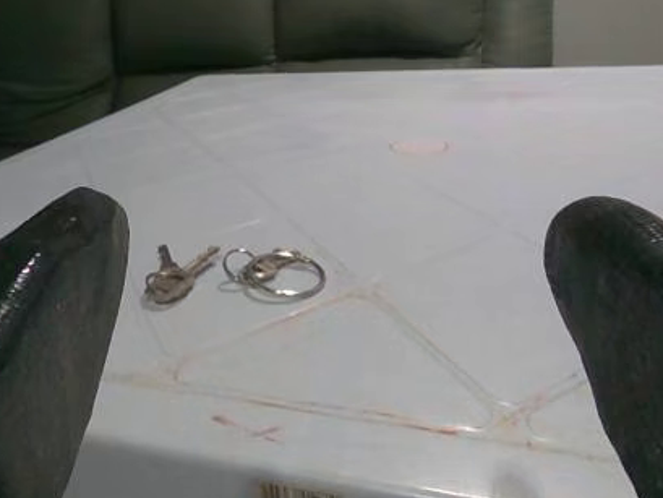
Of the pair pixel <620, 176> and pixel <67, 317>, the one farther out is pixel <620, 176>.
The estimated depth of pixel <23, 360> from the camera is 0.063 metres.
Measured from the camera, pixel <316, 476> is 0.220 metres away.
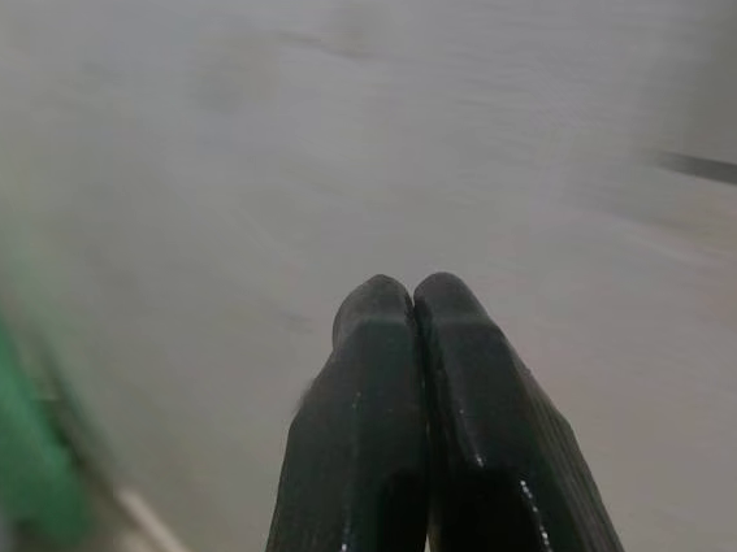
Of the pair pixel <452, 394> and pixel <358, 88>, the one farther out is pixel <358, 88>.
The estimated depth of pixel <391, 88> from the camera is 0.287 metres.
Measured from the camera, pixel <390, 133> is 0.299 metres away.
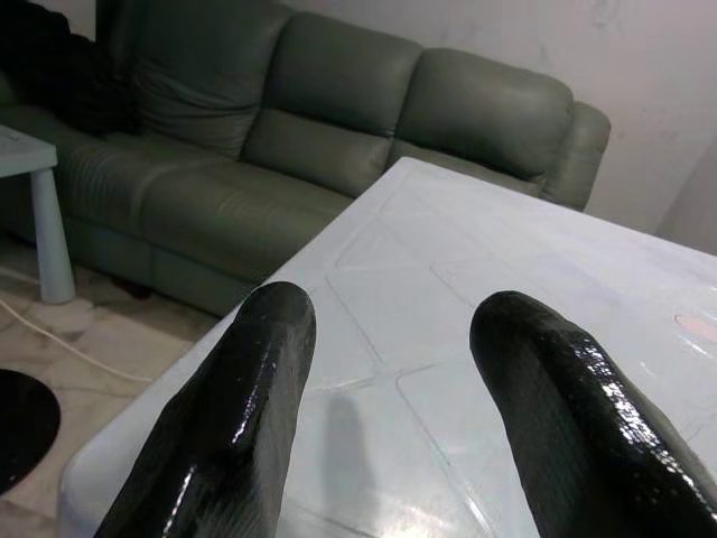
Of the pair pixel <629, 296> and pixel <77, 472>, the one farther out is pixel <629, 296>.
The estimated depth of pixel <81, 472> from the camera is 0.161 metres.
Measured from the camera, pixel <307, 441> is 0.202 metres away.
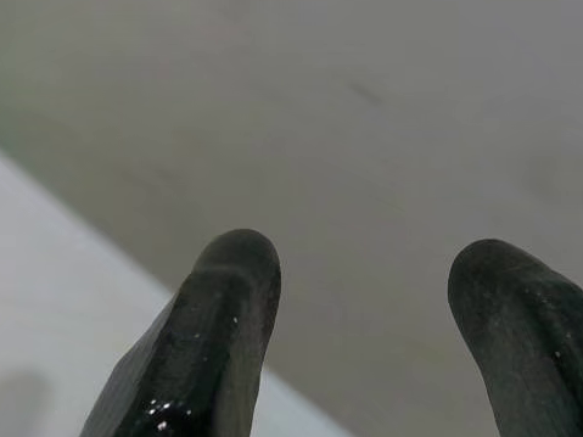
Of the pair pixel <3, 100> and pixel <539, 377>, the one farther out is pixel <3, 100>.
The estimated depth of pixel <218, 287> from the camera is 0.074 metres.
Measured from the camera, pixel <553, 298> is 0.070 metres away.
